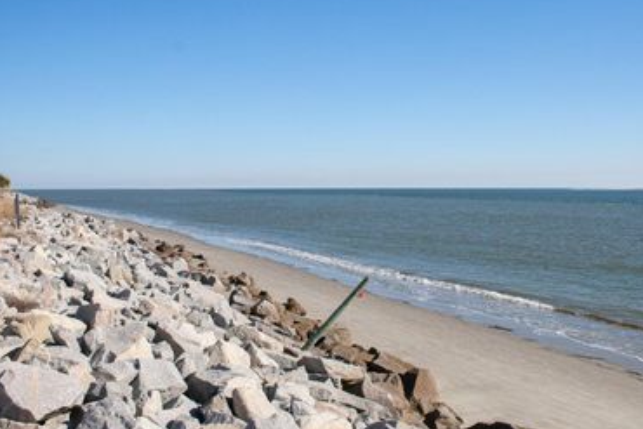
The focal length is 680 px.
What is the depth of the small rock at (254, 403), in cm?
527.0
